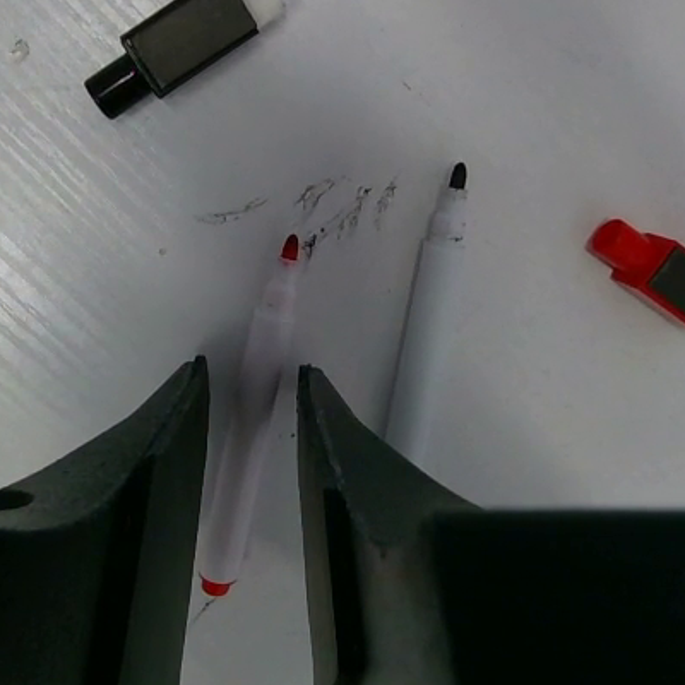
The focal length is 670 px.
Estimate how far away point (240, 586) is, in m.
0.168
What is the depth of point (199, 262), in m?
0.145
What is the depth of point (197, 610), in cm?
16.6
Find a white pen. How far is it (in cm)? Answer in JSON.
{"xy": [437, 290], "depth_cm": 15.1}
